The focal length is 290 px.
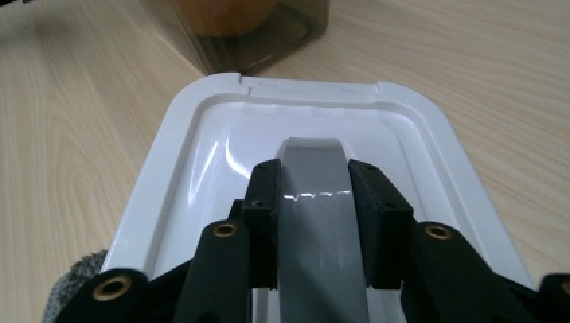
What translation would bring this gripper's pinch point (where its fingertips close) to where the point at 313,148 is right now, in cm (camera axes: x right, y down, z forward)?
(0.2, -1.1, -0.8)

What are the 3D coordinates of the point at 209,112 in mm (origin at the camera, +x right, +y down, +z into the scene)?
(-45, -29, 174)

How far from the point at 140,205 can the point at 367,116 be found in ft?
0.435

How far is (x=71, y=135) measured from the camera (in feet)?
0.817

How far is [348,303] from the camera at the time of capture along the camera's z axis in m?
0.071

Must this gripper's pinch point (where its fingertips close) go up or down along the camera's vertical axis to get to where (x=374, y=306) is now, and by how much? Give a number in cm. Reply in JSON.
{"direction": "down", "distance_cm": 3.5}

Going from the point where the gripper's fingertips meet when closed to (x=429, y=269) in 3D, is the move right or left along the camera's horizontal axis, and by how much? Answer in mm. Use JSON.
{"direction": "right", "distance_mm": 20}

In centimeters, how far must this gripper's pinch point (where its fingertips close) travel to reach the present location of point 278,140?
4.9

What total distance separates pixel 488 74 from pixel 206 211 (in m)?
0.219

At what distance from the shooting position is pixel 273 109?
176 mm

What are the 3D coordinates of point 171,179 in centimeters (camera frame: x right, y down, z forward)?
(-4.8, 0.8, 12.3)

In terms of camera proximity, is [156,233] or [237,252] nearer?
[237,252]

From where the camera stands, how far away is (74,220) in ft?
0.637

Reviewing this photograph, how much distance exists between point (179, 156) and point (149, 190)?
24 millimetres

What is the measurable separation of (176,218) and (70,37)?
39.5cm

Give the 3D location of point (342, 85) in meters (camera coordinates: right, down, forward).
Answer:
(0.037, -0.049, 0.190)

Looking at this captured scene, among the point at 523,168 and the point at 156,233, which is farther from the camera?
the point at 523,168

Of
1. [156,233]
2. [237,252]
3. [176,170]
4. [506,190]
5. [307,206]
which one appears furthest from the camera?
[506,190]

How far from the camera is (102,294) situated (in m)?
0.054

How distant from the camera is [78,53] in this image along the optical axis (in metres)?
0.341

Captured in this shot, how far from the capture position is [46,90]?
301 millimetres

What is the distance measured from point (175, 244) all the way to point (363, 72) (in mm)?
196

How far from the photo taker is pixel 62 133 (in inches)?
9.96

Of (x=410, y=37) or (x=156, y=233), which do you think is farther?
(x=410, y=37)

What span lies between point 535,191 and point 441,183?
0.057m

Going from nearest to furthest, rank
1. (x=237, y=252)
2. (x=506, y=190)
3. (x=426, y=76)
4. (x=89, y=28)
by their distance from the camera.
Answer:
(x=237, y=252)
(x=506, y=190)
(x=426, y=76)
(x=89, y=28)

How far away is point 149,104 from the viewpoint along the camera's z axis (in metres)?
0.258
